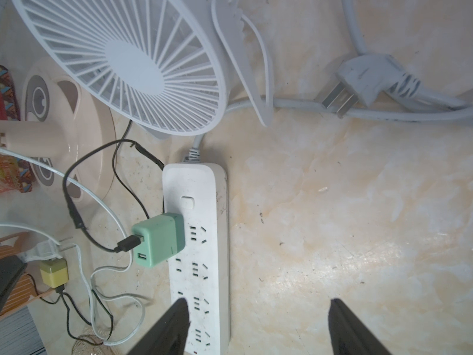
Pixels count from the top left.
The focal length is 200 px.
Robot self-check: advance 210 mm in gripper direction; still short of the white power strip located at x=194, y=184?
Nope.
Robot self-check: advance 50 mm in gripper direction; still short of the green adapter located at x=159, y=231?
Yep.
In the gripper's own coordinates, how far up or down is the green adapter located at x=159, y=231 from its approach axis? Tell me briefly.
Go 36 mm down.
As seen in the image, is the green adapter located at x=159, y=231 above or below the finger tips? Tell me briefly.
In the image, the green adapter located at x=159, y=231 is above the finger tips.
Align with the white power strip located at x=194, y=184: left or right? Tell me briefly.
Left, judging by the image.
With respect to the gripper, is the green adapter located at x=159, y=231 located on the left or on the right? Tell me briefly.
The green adapter located at x=159, y=231? left.
